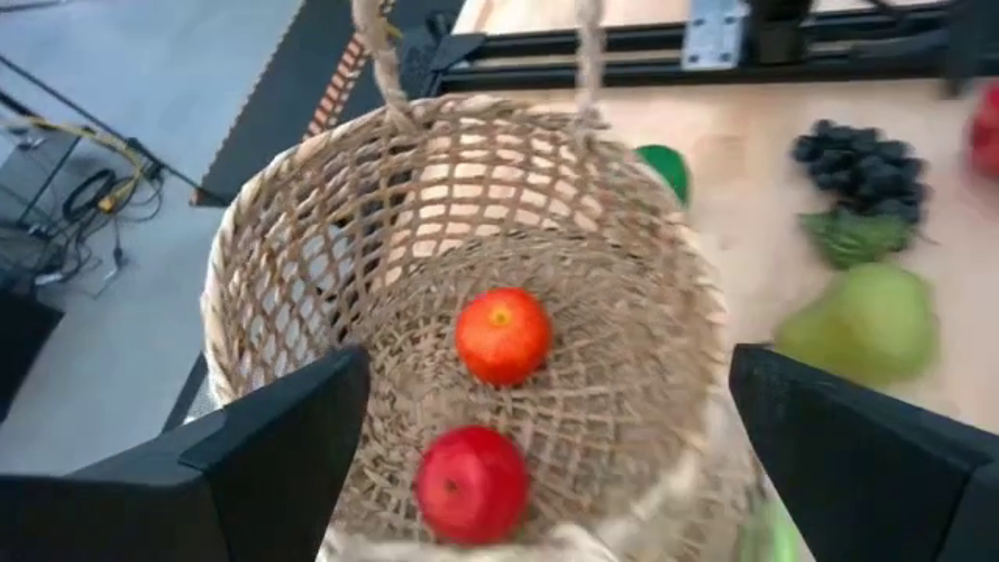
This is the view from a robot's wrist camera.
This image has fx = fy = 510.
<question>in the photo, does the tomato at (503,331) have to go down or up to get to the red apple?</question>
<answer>down</answer>
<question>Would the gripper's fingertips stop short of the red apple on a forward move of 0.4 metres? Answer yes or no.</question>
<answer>no</answer>
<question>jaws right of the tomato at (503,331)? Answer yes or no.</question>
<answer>yes</answer>
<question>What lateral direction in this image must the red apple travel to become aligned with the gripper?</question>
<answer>right</answer>
